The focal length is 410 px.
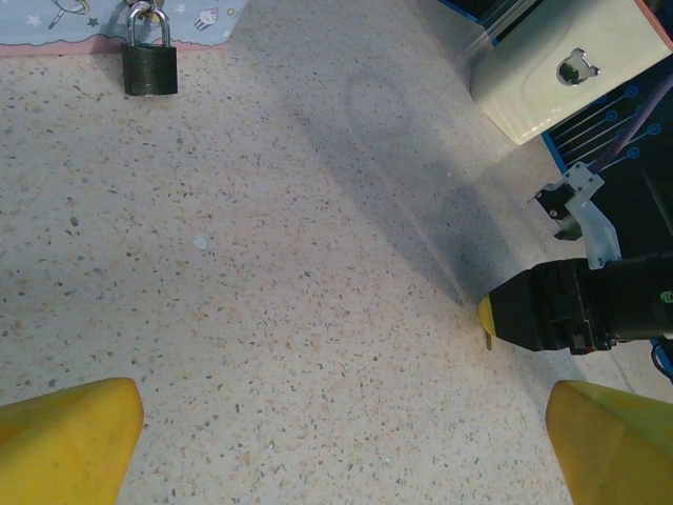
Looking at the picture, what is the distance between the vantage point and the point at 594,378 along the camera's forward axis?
0.45 metres

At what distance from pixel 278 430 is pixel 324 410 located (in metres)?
0.03

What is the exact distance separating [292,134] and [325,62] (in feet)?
0.38

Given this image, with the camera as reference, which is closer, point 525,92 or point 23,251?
point 23,251

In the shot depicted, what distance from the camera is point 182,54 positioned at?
292mm

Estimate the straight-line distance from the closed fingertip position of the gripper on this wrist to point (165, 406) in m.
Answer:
0.14

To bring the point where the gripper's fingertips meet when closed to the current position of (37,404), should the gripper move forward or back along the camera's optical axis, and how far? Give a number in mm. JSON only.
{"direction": "back", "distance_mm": 17}

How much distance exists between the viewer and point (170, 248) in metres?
0.23

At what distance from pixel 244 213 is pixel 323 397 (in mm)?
125

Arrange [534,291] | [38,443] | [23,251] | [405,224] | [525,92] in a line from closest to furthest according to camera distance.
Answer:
[38,443] < [23,251] < [534,291] < [405,224] < [525,92]

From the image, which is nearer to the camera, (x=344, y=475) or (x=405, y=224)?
(x=344, y=475)

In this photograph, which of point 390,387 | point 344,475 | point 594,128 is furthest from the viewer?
point 594,128

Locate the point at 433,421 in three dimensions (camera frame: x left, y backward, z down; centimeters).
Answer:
(-6.9, -28.8, 12.0)

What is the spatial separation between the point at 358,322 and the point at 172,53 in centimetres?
21.0

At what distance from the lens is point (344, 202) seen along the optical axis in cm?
32.8

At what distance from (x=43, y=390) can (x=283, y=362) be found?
0.377 ft

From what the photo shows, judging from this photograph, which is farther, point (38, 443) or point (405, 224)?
point (405, 224)

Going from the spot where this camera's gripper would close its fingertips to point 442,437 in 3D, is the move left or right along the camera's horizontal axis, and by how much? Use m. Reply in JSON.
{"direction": "right", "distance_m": 0.073}

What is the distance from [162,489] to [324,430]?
0.09 meters

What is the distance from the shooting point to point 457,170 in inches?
18.35

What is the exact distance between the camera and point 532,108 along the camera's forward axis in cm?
56.4

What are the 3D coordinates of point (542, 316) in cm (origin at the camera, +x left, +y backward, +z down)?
(-15.0, -29.7, 4.7)

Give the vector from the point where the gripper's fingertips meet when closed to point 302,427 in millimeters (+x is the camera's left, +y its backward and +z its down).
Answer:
(20, -136, 64)

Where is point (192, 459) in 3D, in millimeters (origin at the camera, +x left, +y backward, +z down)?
(67, -190, 97)

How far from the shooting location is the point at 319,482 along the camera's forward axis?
22.1 cm

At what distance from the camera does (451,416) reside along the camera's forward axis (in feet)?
0.99

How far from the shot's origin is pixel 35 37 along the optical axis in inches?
8.50
